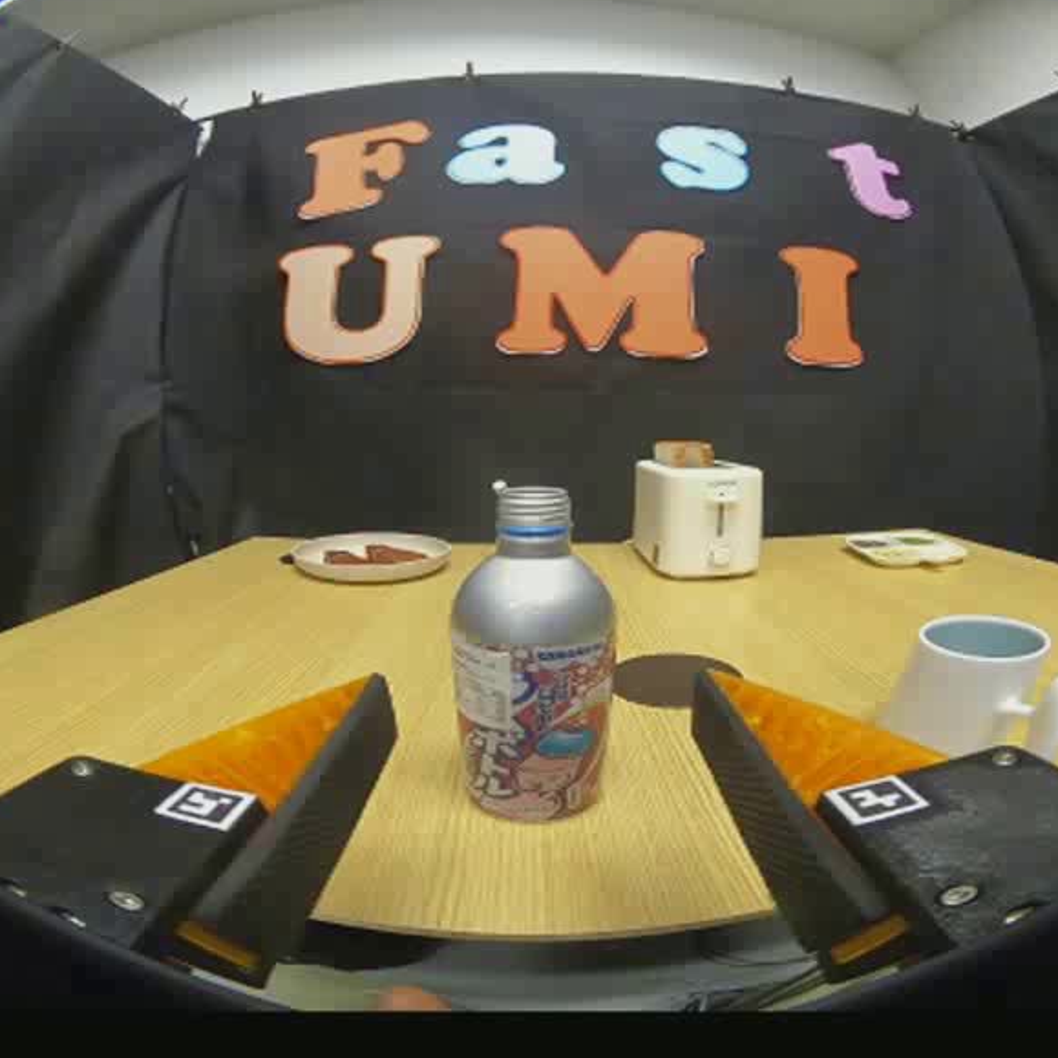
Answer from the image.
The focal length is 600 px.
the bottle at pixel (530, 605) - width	6.0 centimeters
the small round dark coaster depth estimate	38.2 centimeters
